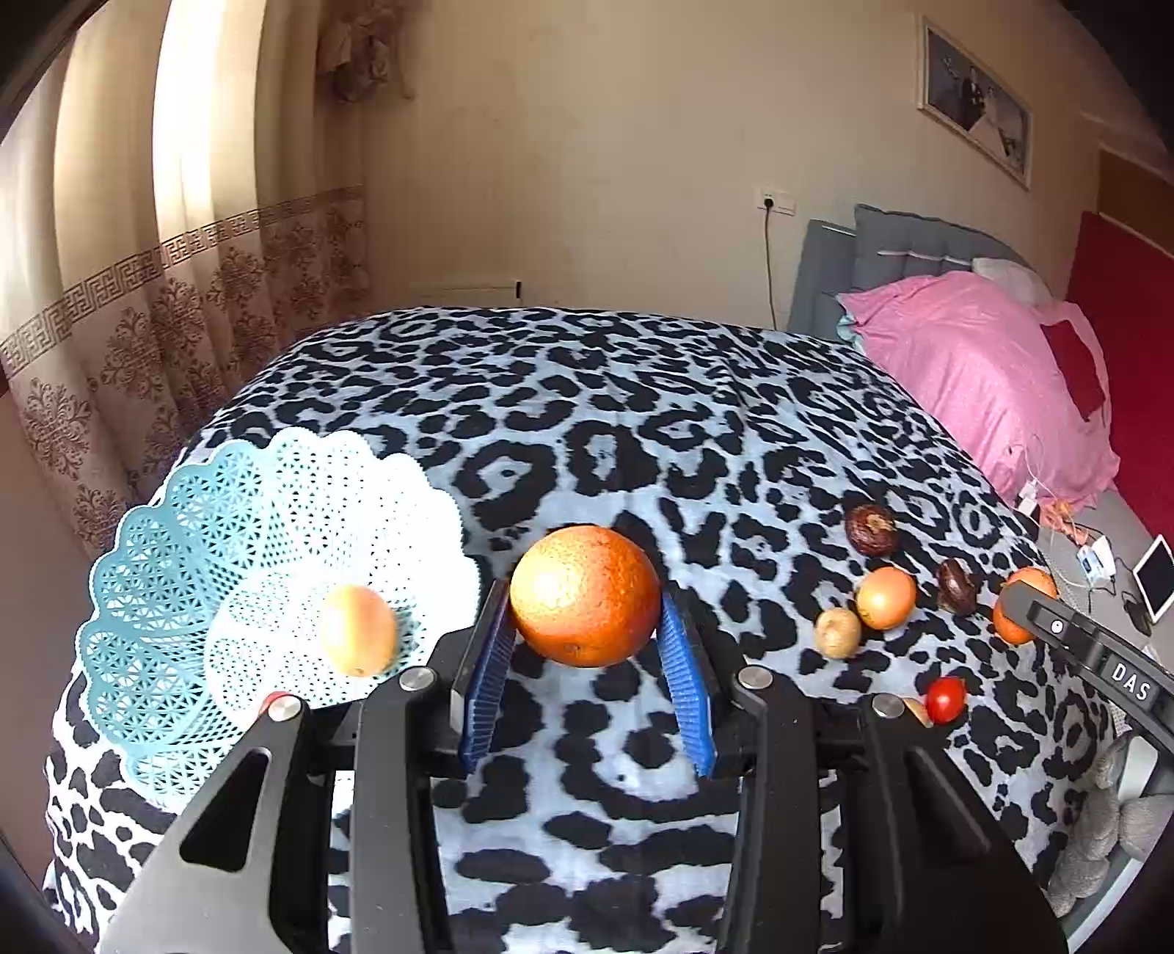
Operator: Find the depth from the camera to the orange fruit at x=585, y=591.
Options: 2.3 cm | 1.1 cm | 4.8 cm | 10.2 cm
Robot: 10.2 cm
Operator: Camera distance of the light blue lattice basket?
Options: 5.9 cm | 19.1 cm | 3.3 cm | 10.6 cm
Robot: 19.1 cm
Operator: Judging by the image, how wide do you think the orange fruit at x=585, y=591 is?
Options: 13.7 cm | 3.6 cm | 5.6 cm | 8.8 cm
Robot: 3.6 cm
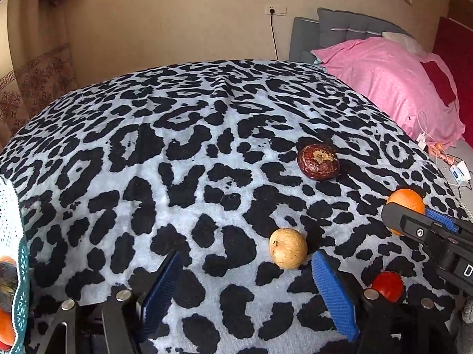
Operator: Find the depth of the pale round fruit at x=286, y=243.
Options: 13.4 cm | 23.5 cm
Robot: 13.4 cm
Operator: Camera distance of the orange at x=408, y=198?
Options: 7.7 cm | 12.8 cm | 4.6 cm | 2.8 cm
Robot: 12.8 cm
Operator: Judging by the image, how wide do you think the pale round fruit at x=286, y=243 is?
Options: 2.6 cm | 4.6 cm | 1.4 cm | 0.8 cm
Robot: 2.6 cm
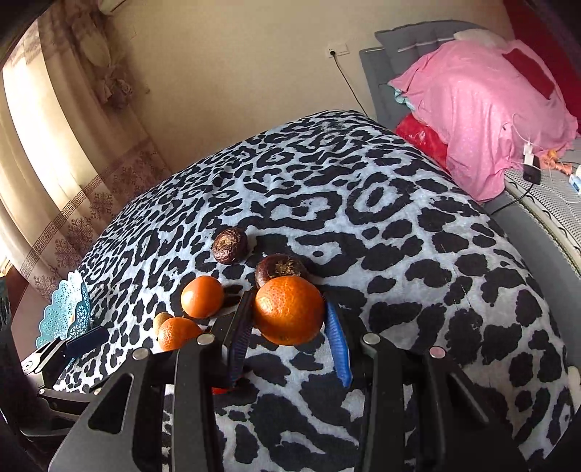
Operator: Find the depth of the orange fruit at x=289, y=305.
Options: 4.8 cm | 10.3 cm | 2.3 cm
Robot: 10.3 cm
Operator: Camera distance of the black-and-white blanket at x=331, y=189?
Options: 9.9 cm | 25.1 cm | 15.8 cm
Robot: 25.1 cm
